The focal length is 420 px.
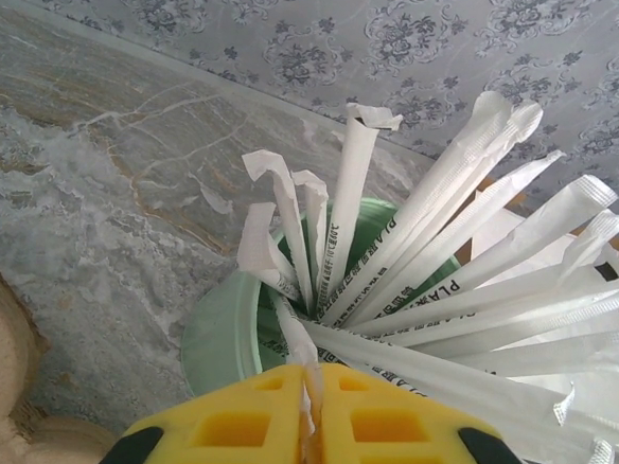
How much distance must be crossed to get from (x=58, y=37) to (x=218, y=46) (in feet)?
0.39

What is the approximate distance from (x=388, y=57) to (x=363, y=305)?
21.8cm

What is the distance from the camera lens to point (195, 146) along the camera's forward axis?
0.32 m

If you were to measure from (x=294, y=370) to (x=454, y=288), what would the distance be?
0.12 m

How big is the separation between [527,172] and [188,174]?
23.7 centimetres

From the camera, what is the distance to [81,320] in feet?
0.84

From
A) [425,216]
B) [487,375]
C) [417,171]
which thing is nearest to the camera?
[487,375]

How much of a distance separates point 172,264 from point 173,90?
14.4 cm

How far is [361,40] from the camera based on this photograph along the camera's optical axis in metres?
0.32

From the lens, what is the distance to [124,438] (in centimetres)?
6.1

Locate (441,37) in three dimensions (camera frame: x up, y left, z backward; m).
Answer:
(0.145, -0.098, -0.309)

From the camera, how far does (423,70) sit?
1.115 feet

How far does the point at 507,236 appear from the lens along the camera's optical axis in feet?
0.55

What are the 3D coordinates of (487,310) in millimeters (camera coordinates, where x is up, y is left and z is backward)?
(-32, -71, -167)

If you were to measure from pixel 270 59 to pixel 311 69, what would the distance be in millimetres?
35

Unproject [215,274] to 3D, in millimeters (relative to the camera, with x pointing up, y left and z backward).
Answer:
(-31, 67, -299)

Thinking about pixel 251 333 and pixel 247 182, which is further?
pixel 247 182

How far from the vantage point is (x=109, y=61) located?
317 mm

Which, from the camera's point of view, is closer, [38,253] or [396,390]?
[396,390]

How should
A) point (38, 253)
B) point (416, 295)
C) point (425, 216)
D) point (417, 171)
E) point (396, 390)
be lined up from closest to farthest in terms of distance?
point (396, 390), point (425, 216), point (416, 295), point (38, 253), point (417, 171)

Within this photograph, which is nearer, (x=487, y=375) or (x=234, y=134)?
(x=487, y=375)

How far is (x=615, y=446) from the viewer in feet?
0.41

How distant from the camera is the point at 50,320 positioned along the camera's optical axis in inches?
9.77
